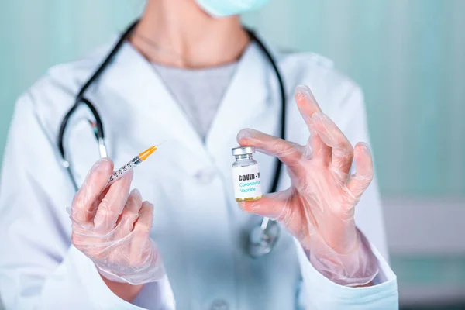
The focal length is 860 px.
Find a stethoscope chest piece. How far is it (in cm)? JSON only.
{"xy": [263, 239], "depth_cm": 102.2}
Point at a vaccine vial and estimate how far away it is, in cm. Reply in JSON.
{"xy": [246, 174], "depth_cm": 87.3}
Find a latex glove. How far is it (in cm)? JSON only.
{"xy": [321, 194], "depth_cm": 90.6}
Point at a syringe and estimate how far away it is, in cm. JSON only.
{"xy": [131, 165], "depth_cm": 87.6}
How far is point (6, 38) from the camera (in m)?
1.432
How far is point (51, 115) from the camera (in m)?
1.066
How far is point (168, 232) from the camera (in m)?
1.035
